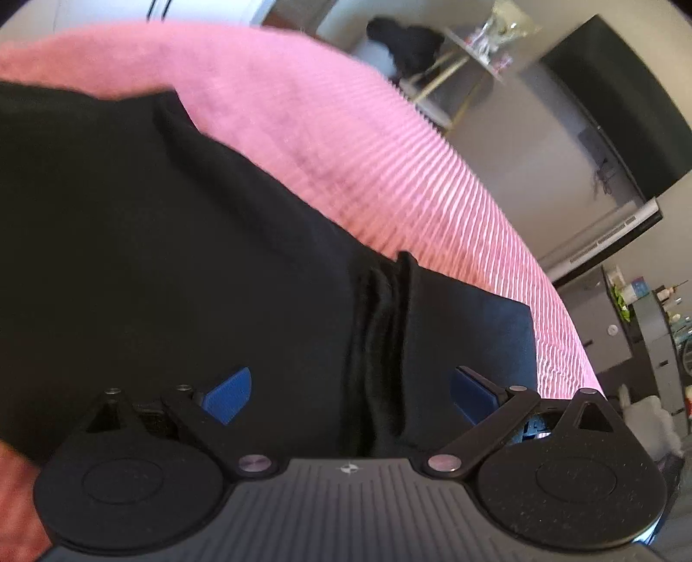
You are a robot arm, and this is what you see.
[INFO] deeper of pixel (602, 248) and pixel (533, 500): Pixel (602, 248).
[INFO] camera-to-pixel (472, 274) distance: 16.3 inches.
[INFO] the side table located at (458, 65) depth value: 50.3 inches.
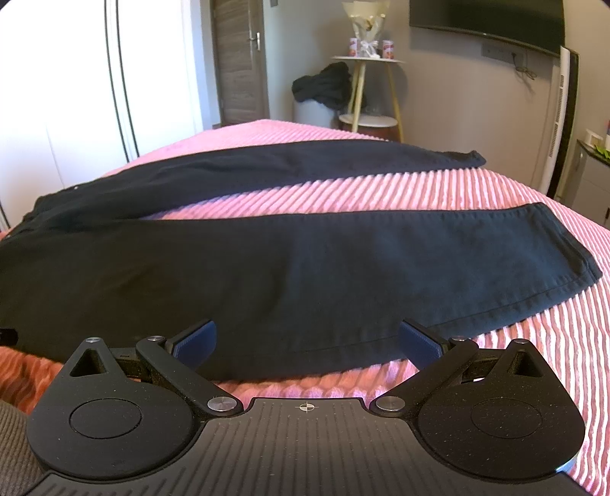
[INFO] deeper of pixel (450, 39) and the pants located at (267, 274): Pixel (450, 39).
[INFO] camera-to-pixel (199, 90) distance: 53.8 inches.
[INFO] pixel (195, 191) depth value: 13.1 inches.
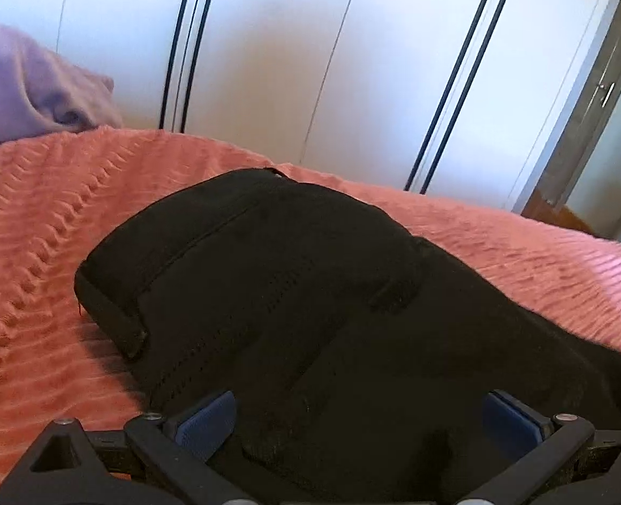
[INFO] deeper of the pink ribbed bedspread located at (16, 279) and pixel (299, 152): Pixel (299, 152).
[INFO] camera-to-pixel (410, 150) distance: 51.4 inches.
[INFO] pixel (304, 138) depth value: 49.0 inches.
